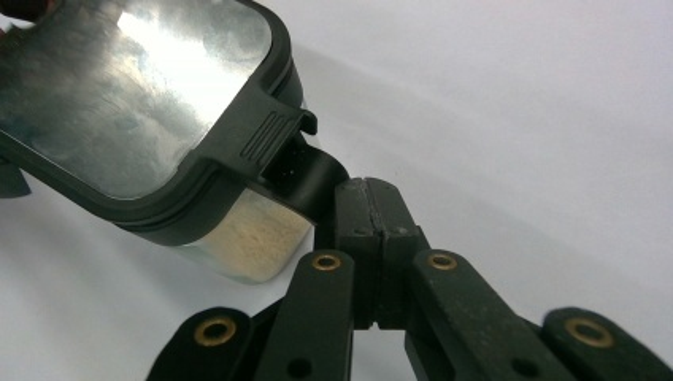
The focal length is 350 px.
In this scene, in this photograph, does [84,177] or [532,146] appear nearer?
[84,177]

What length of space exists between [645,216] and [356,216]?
137 millimetres

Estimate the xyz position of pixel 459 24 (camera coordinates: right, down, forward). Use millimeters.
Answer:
(75, -101, 209)

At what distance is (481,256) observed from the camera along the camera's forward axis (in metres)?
0.15

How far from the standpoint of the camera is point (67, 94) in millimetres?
106

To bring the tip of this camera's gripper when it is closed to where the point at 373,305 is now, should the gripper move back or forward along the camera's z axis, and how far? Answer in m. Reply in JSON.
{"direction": "back", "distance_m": 0.034}

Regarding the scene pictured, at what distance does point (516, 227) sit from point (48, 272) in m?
0.24

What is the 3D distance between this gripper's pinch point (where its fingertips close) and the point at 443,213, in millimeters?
62

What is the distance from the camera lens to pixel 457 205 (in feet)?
0.52

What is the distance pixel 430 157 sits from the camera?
173mm

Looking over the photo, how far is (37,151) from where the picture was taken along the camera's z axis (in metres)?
0.10

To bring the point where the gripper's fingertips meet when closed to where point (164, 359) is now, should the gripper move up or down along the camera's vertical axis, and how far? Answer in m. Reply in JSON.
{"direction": "down", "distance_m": 0.018}

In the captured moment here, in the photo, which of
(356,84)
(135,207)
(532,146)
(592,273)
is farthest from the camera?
(356,84)

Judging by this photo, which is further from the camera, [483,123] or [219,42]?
[483,123]

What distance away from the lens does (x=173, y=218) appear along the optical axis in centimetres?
9.3

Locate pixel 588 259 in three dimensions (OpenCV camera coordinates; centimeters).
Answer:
(10.2, 2.8, 13.9)

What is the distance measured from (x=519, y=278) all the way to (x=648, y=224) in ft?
0.19

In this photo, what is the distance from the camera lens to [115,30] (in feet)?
0.36

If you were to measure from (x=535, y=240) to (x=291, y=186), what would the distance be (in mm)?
115

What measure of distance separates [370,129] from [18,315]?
0.687 feet

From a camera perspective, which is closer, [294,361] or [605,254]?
[294,361]

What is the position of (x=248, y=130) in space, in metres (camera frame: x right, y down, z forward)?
(-0.025, -0.017, 0.097)

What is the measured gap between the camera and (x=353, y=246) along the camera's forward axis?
0.07m

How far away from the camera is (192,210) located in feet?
0.31

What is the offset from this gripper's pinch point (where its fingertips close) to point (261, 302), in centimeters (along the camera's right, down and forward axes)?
(-4.3, 4.5, 4.6)

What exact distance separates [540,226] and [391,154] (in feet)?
0.25

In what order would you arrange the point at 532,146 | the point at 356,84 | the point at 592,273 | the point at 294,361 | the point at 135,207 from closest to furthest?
the point at 294,361 < the point at 135,207 < the point at 592,273 < the point at 532,146 < the point at 356,84
